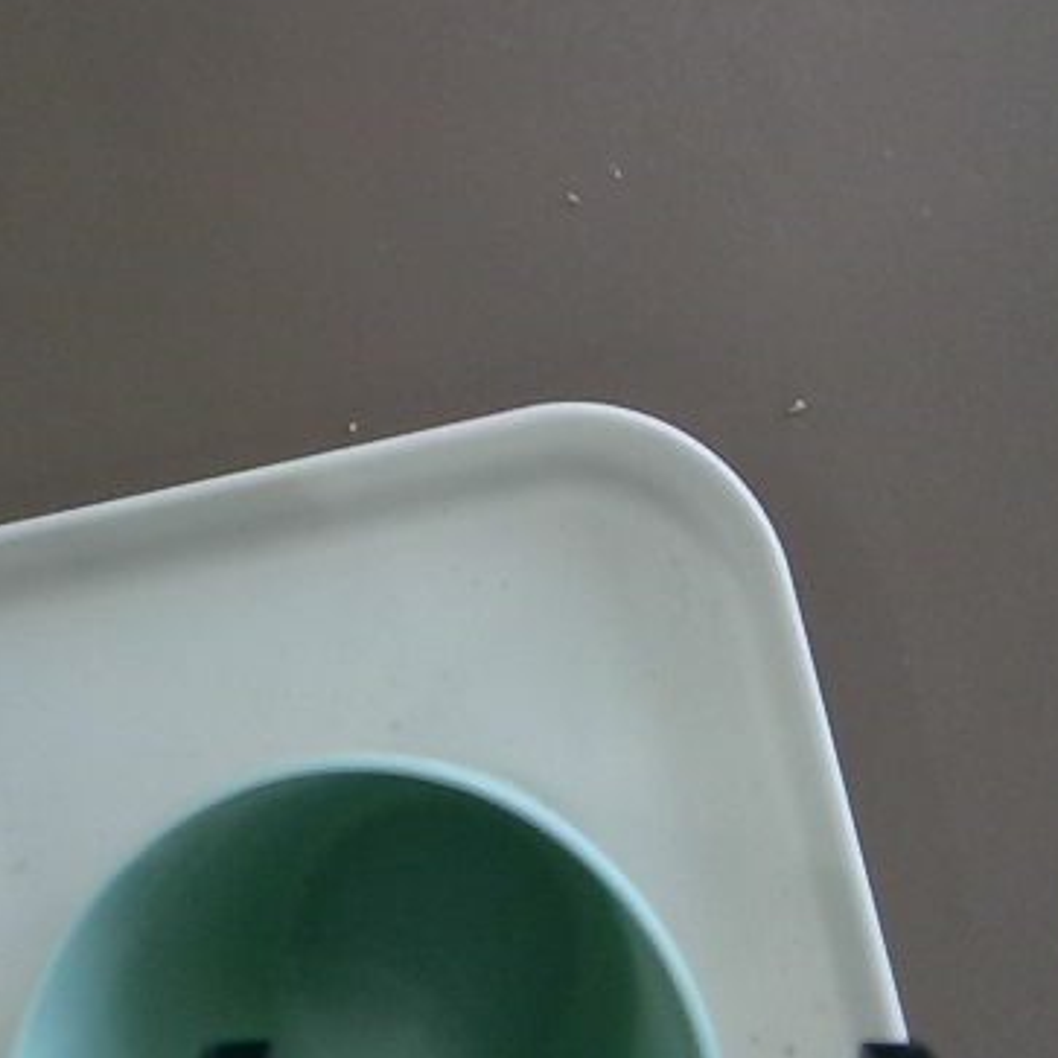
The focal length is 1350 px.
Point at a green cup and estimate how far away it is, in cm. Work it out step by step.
Pixel: (374, 907)
Edges: (85, 909), (648, 909)
Span in pixels = 648 − 85 = 563 px
Physical span ≈ 8.8 cm
Depth = focal length × physical span ÷ span in pixels = 1350 × 8.8 ÷ 563 = 21.1 cm
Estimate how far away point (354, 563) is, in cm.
23.0
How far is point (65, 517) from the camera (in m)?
0.234
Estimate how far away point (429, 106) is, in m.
0.245
